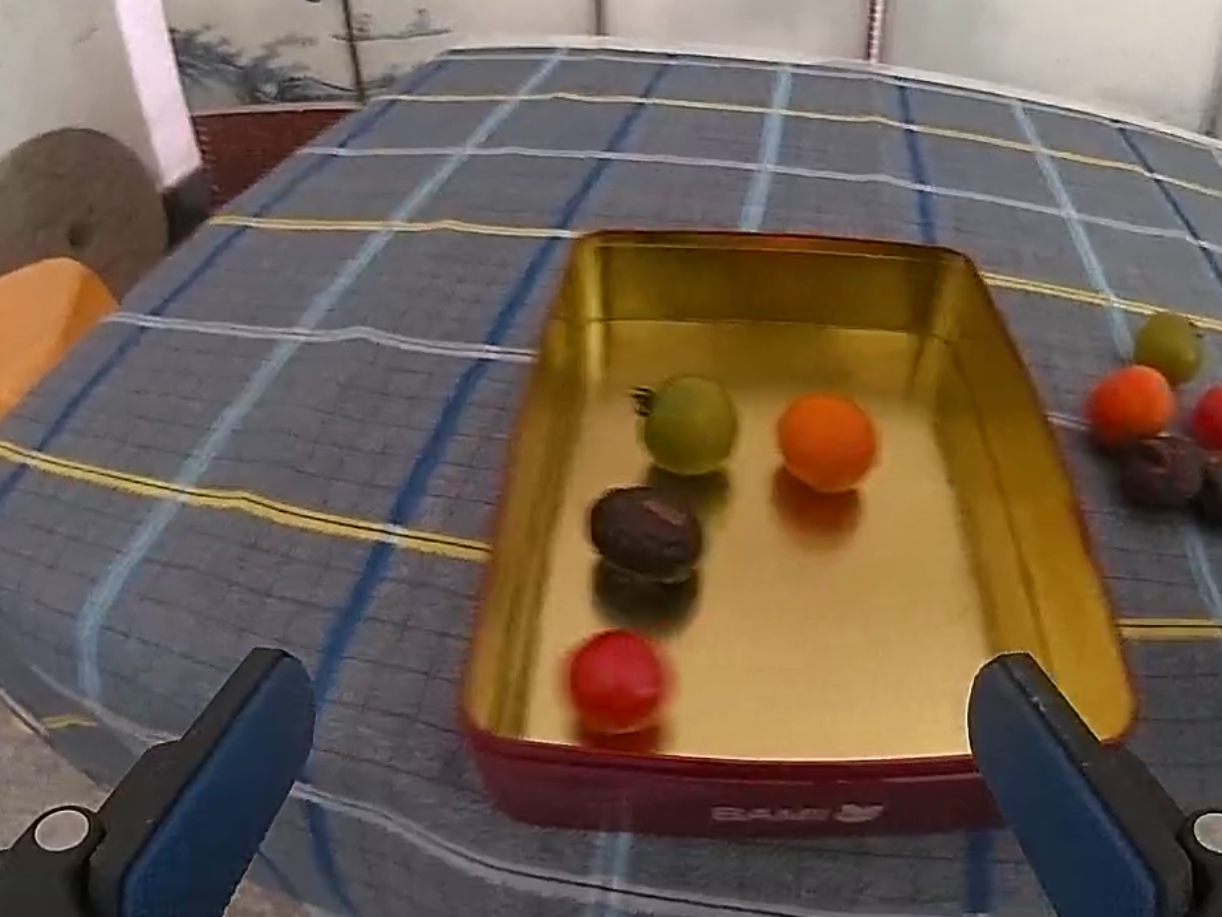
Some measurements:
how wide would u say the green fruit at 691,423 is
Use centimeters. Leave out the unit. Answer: 3.6
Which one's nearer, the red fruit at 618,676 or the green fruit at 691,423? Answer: red fruit
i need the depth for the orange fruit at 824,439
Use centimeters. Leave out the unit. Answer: 28.3
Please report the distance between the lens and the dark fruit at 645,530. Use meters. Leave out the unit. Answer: 0.253
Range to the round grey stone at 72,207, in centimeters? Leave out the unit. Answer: 129.9
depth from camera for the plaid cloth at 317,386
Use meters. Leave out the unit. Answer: 0.352
